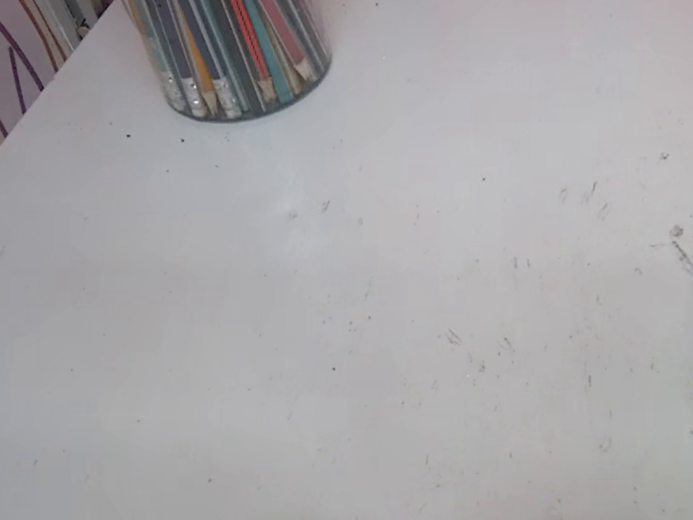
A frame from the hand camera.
Find the depth of the surface at [278, 2].
30.3 cm
Of the two, the surface at [324, 313] and the surface at [259, 451], which one is farther back?
The surface at [324, 313]
Work out how far the surface at [6, 34] is from the camera's viewpoint.
42.9 cm
I'm wondering how far the surface at [6, 34] is from the surface at [578, 432].
39.8 cm
I'd like the distance from the camera to the surface at [7, 165].
33.0 cm
Could you estimate how far the surface at [578, 432] is from the camera?
17.9 cm
